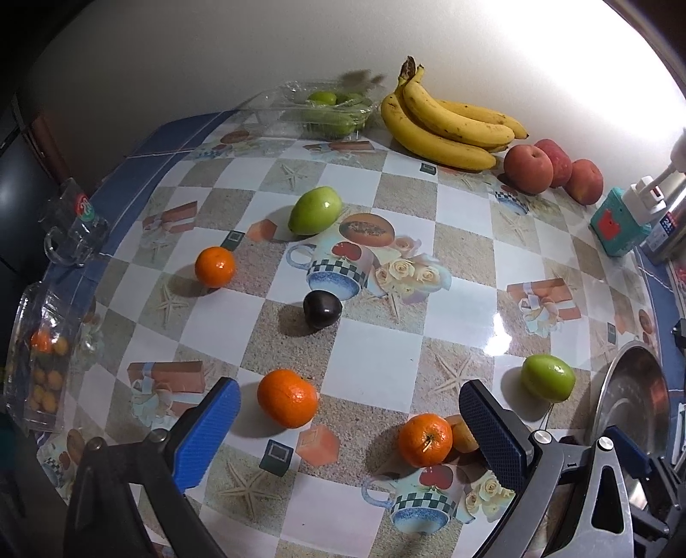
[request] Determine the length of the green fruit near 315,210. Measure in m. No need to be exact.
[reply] 0.05 m
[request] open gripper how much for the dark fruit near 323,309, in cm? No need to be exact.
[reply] 3 cm
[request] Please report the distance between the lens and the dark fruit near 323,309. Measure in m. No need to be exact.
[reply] 0.19 m
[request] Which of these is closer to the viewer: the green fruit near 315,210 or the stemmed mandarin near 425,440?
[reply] the stemmed mandarin
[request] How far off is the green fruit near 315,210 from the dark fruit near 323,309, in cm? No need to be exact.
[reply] 9 cm
